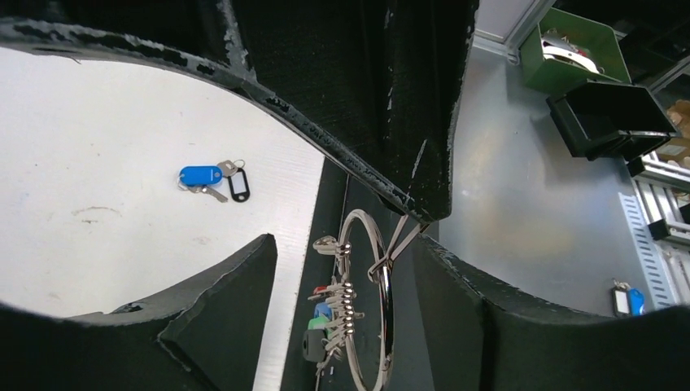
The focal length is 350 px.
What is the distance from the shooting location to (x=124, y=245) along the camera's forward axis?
0.367 m

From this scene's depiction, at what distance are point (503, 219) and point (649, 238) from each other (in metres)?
0.270

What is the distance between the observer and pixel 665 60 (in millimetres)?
1531

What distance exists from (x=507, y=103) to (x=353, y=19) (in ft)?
2.062

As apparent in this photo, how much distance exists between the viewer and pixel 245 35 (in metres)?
0.080

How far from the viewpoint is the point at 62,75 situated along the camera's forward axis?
17.46 inches

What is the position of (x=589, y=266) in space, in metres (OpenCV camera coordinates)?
(0.347, 0.097, 0.505)

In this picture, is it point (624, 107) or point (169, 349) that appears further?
point (624, 107)

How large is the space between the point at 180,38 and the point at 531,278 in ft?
1.662

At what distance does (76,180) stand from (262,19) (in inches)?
16.38

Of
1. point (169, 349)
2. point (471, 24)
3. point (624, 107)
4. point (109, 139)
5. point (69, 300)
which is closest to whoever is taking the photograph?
point (169, 349)

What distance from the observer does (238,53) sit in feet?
0.252

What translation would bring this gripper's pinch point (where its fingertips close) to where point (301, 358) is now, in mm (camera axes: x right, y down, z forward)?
(-48, 143, 210)

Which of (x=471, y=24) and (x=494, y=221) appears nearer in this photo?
(x=471, y=24)

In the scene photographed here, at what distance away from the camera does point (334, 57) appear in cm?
9.1

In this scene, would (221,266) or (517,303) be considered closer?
(517,303)

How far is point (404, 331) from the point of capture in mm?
395

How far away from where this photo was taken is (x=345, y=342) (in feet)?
0.690

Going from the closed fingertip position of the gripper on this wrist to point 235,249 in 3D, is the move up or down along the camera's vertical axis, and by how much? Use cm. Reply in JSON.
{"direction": "down", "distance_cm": 3.8}

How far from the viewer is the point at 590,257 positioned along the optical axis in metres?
0.515

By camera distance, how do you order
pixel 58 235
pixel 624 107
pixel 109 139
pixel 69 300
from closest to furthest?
pixel 69 300
pixel 58 235
pixel 109 139
pixel 624 107

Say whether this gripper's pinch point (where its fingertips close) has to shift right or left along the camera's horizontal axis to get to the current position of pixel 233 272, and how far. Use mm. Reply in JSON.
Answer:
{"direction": "left", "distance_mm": 31}

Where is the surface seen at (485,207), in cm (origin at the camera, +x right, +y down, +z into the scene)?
(19.6, 1.1, 50.9)

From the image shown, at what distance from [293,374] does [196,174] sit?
0.802ft

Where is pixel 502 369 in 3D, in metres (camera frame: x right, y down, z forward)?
(0.028, 0.032, 0.065)

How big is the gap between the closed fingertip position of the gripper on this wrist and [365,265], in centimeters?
28.2

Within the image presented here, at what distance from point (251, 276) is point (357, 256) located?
32.0 centimetres
